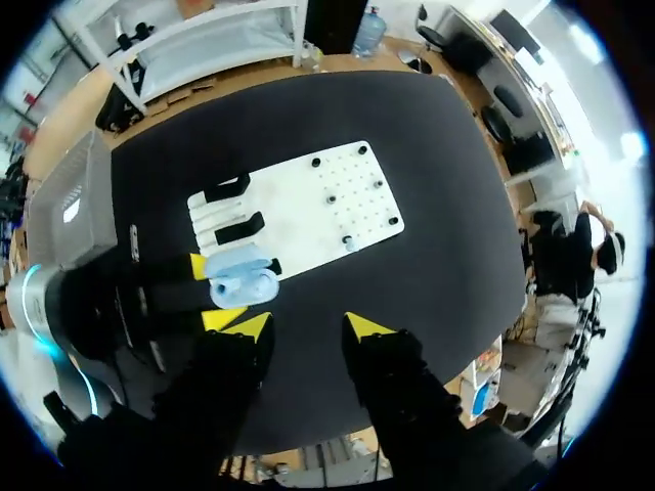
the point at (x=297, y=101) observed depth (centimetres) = 32.3
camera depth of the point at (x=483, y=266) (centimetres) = 34.3
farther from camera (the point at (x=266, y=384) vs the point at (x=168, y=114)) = point at (x=168, y=114)
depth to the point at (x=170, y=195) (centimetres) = 27.8
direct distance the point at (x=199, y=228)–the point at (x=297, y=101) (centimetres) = 26.6
